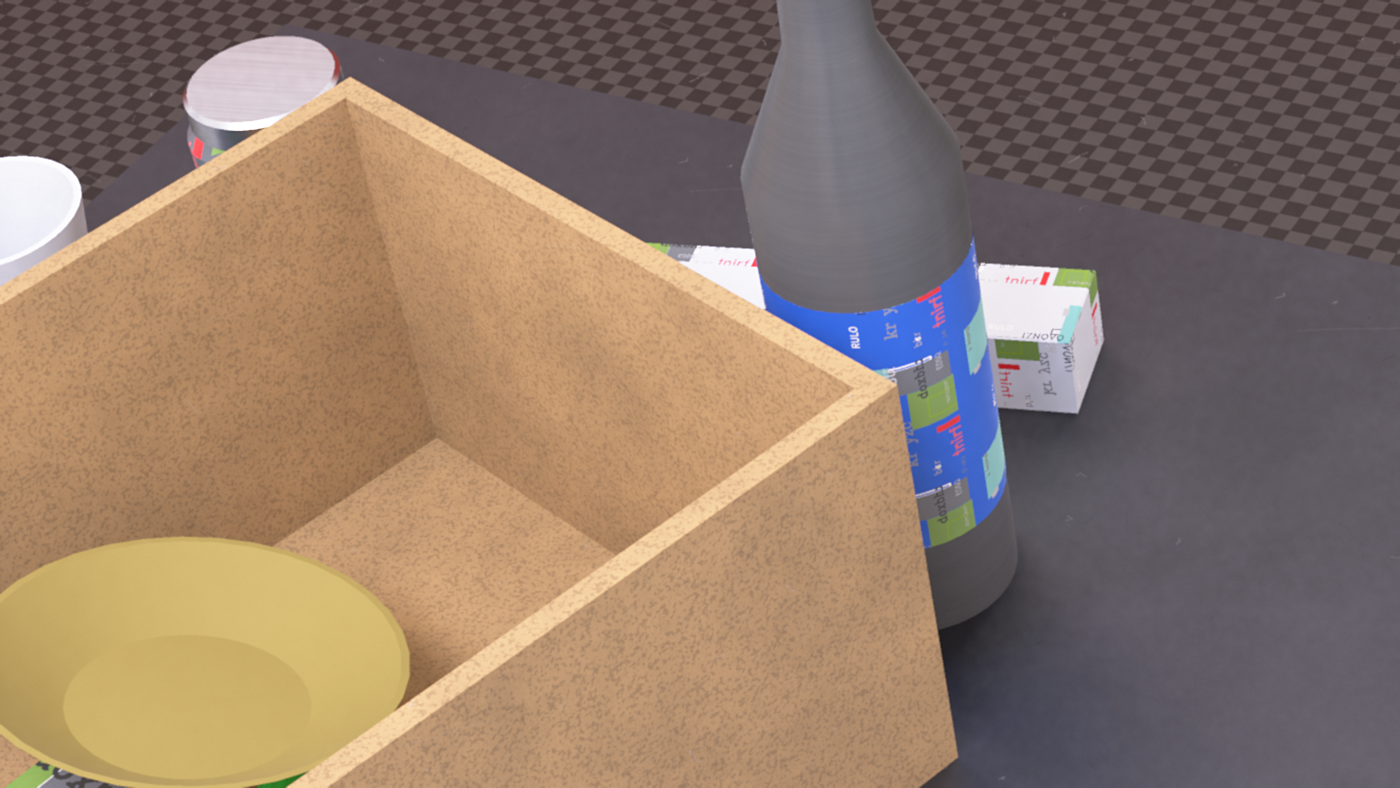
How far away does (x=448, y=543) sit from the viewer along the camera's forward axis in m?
1.39

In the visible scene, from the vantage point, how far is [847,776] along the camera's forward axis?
122.4 cm

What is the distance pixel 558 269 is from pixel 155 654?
200mm

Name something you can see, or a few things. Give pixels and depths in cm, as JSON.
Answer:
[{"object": "plate", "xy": [193, 663], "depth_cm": 128.2}]

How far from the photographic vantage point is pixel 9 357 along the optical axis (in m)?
1.29

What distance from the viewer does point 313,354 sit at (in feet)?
4.54

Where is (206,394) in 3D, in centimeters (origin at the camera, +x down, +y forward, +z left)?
(0.0, 135.5, 18.6)

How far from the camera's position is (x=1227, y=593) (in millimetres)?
1305

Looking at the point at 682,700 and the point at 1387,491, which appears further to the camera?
the point at 1387,491

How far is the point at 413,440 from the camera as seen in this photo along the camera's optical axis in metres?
1.44

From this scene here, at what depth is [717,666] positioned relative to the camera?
1.15 m

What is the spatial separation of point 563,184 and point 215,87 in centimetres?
18.6

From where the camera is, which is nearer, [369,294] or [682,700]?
[682,700]

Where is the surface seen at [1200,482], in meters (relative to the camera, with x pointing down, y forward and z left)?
(0.033, 1.355, -0.189)

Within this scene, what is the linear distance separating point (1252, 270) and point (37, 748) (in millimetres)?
537

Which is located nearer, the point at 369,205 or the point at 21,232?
the point at 369,205

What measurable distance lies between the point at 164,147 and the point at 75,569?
39.7cm

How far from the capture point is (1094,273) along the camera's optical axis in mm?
1406
